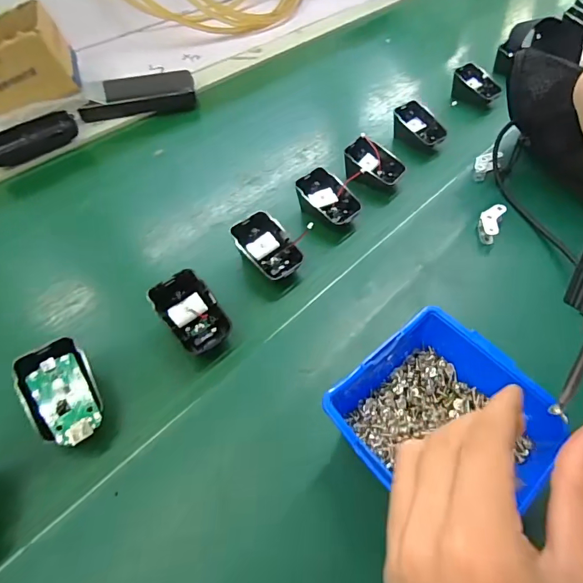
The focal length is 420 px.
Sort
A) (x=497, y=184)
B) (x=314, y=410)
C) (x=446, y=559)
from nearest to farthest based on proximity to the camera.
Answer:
(x=446, y=559), (x=314, y=410), (x=497, y=184)

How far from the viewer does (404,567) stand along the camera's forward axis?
0.155 meters

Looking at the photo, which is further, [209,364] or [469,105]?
[469,105]

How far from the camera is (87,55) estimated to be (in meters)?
0.748

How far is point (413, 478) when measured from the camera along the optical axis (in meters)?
0.173

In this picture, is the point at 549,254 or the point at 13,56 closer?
the point at 549,254

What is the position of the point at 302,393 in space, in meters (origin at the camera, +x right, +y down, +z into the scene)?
(0.010, 0.076, 0.325)

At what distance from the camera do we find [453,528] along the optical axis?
5.67 inches

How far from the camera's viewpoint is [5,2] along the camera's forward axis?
2.214 feet

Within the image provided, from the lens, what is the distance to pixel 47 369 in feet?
1.057

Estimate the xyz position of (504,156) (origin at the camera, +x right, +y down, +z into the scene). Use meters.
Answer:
(0.253, -0.160, 0.468)

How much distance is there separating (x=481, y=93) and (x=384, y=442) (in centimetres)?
53.1

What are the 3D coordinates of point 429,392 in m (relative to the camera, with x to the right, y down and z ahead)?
(0.101, 0.072, 0.302)

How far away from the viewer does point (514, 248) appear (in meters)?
0.408

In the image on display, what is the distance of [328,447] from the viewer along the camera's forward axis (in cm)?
29.8

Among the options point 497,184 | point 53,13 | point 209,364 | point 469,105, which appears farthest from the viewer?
point 53,13

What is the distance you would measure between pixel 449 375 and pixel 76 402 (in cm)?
26.6

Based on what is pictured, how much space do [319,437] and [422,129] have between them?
408 mm

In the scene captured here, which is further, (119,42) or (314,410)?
(119,42)

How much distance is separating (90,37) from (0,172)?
0.396 m

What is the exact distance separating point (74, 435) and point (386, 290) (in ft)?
0.876

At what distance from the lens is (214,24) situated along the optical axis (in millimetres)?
743

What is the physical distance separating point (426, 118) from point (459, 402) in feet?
1.257
